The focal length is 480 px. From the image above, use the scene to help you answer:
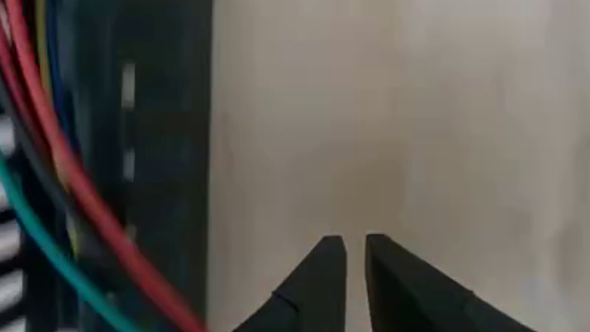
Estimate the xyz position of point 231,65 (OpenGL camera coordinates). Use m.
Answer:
(-0.017, 0.026, -0.128)

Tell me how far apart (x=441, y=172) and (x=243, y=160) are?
0.052 m

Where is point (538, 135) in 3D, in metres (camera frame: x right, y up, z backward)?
(0.058, 0.007, -0.112)

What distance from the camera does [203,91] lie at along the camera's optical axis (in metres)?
0.127

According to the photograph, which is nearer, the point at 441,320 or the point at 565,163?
the point at 441,320

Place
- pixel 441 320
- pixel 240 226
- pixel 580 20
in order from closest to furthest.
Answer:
1. pixel 441 320
2. pixel 580 20
3. pixel 240 226

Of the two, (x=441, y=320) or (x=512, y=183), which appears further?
(x=512, y=183)

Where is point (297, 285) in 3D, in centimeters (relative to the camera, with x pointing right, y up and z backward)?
(0.0, -1.9, -7.6)

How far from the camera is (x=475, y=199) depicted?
118 mm

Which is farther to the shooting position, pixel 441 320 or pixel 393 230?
pixel 393 230

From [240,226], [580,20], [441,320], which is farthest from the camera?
[240,226]

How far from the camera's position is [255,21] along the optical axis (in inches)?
4.90

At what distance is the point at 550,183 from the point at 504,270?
2.5 cm

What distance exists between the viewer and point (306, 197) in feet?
0.422

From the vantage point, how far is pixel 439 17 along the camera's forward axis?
4.47 inches

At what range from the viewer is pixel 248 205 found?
0.133 metres

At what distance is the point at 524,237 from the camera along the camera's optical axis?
11.7 cm

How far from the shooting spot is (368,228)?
12.6 centimetres

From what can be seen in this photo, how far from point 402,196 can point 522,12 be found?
5.2cm

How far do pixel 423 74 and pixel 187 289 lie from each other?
84mm

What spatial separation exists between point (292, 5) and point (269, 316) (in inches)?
3.26

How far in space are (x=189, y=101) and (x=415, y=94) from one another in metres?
0.057

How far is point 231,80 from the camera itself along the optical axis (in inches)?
5.06
